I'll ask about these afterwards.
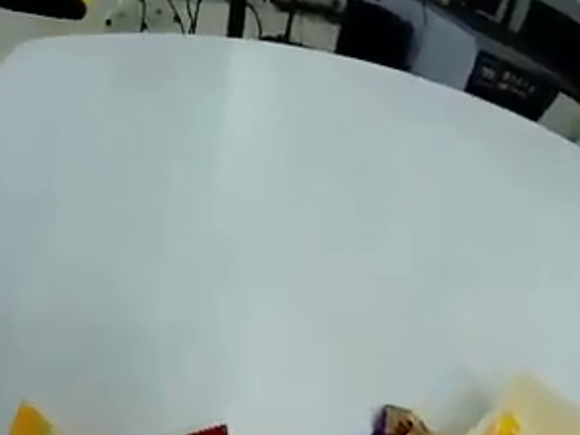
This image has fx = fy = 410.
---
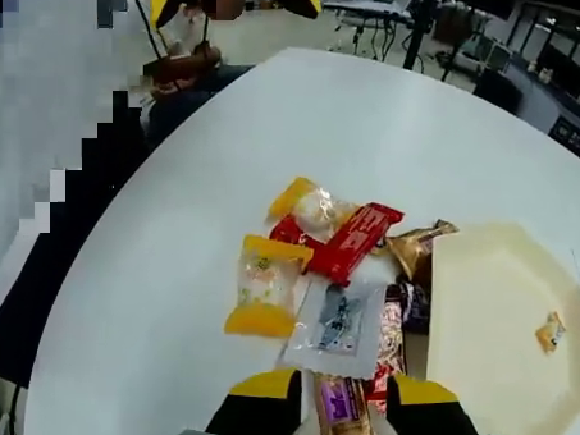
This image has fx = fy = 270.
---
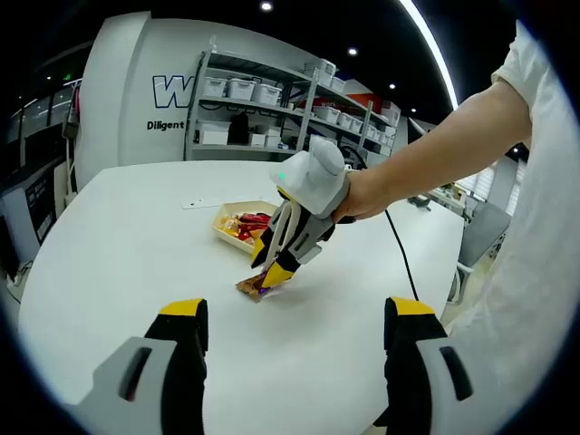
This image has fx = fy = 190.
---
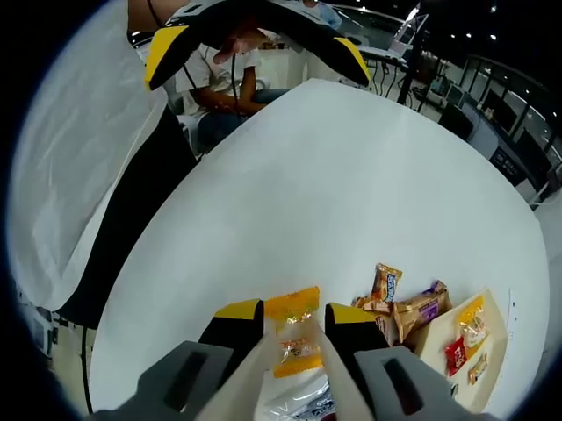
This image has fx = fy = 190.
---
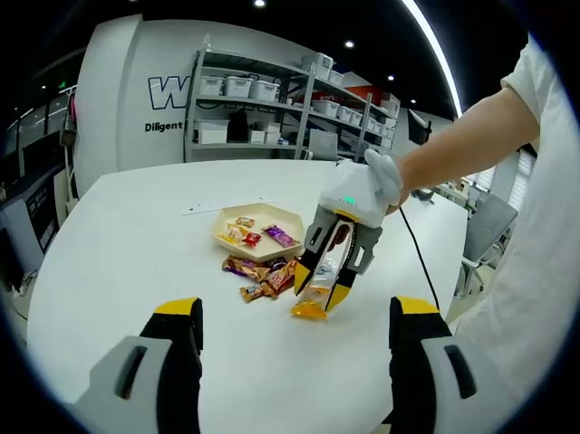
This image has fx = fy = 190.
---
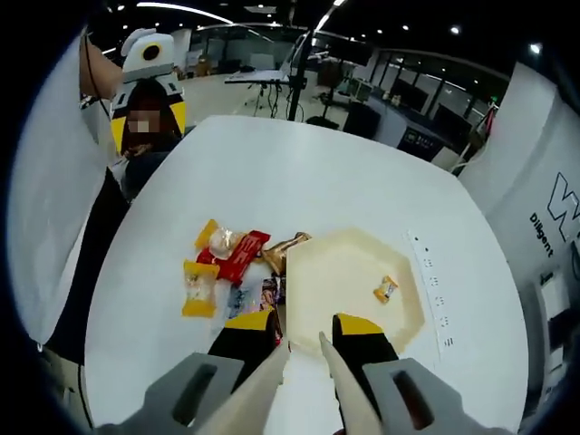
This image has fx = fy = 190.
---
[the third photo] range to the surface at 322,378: 165 millimetres.
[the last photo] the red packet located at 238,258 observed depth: 233 millimetres.
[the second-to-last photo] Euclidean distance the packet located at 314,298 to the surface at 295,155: 2669 millimetres.
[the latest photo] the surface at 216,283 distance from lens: 225 millimetres.
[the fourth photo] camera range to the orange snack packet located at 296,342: 122 millimetres.
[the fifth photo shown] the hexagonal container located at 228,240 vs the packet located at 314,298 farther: The hexagonal container.
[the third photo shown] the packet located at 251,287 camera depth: 270 millimetres.
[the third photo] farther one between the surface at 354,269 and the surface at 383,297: The surface at 354,269.
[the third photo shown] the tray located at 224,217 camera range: 430 millimetres.
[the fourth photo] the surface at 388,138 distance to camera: 285 millimetres.
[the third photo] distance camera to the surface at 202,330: 79 millimetres.
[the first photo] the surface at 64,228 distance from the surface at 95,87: 202 millimetres.
